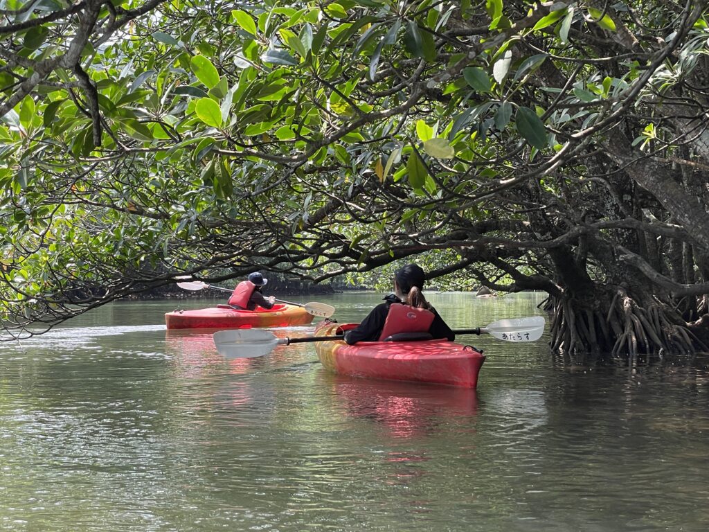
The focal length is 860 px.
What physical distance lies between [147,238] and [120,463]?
3248mm

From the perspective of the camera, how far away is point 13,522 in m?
4.62

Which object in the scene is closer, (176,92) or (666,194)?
(176,92)

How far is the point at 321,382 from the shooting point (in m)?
10.4

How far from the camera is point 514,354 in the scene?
537 inches

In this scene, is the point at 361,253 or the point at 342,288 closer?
the point at 361,253

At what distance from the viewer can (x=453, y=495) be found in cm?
510

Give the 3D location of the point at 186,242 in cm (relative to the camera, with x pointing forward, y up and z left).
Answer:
(922, 25, 179)

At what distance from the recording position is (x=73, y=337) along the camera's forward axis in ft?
55.9

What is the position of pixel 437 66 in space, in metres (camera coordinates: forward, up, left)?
(5.44, 1.26, -0.52)

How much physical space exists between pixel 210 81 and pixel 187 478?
327 cm

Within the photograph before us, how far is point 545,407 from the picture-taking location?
8.30 meters

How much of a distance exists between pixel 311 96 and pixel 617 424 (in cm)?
484

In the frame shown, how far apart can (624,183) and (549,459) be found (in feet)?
16.3

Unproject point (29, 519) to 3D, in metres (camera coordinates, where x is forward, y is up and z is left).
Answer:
(4.69, -1.37, 1.76)

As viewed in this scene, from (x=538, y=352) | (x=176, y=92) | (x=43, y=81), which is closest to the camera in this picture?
(x=43, y=81)

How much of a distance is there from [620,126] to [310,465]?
3.72 m

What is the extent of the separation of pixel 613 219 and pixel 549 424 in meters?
3.13

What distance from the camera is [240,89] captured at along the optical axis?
327cm

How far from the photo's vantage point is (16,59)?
2.18 metres

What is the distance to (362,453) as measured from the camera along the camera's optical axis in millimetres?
6270

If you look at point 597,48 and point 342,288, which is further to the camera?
point 342,288

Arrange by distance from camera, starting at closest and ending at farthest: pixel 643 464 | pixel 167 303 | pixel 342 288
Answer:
pixel 643 464 < pixel 167 303 < pixel 342 288
